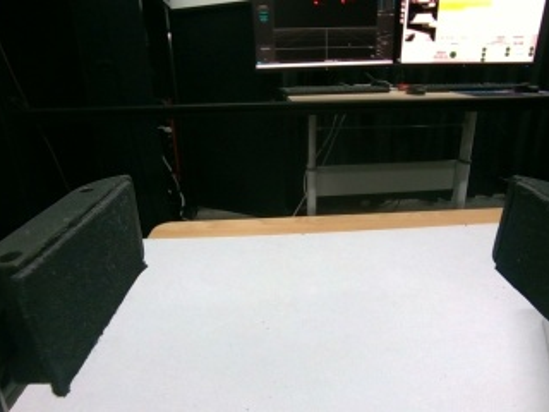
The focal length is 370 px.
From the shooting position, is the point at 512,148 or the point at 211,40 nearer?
the point at 211,40

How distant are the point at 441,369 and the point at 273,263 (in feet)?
0.627

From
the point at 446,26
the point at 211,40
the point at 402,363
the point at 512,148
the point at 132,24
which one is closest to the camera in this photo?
the point at 402,363

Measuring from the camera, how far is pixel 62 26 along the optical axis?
1179 millimetres

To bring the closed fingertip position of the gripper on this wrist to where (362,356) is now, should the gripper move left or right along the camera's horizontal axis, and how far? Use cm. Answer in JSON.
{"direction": "right", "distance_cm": 4.7}

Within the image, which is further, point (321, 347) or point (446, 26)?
point (446, 26)

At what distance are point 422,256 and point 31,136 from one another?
1.316 meters

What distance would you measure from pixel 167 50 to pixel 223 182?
794 millimetres

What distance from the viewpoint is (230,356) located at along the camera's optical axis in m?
0.262

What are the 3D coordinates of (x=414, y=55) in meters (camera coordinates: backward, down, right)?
(-1.716, -0.705, 0.658)

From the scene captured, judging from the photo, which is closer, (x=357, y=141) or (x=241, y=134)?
(x=241, y=134)

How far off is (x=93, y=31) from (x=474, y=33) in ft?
5.255

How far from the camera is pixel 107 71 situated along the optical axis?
1426 mm

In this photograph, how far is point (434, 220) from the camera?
517mm

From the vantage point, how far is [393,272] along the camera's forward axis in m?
0.360

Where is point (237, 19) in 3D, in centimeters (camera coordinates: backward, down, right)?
(-196.8, -98.2, -19.2)

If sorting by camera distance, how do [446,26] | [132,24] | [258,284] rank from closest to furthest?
[258,284], [132,24], [446,26]

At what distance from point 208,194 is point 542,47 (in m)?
2.207

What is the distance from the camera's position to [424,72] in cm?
201.0

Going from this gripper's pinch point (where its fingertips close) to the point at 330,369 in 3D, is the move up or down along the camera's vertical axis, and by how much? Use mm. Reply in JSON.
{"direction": "down", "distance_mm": 107}

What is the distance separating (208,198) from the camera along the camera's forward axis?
233.4 centimetres

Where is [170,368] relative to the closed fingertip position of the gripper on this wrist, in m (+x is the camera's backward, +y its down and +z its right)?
(-0.144, 0.108, -0.085)

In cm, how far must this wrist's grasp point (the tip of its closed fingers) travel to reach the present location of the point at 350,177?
195.7

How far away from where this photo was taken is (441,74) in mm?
2008

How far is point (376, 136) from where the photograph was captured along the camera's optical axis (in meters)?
2.338

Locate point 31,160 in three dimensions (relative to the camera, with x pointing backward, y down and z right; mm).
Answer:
(-1251, -149, -796)

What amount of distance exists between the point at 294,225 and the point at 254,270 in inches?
6.31
